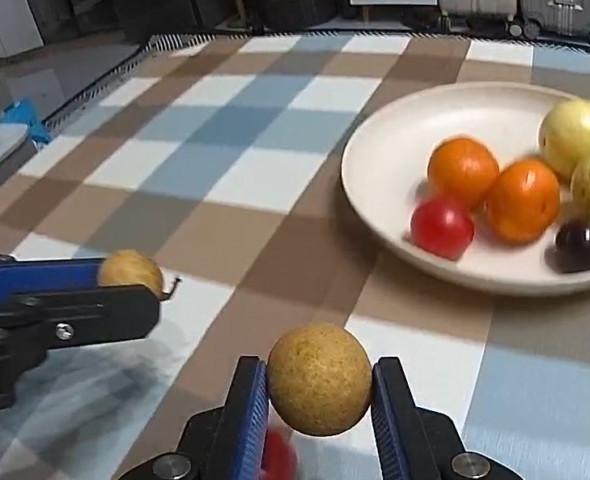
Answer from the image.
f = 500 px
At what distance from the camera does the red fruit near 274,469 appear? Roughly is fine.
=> 0.16 metres
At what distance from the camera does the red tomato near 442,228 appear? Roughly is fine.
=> 0.23 metres
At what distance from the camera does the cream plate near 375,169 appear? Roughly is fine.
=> 0.30 metres
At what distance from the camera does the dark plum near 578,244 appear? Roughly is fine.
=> 0.21 metres
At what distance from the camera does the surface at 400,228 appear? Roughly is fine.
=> 0.26 metres
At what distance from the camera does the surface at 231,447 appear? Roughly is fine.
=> 0.08 metres
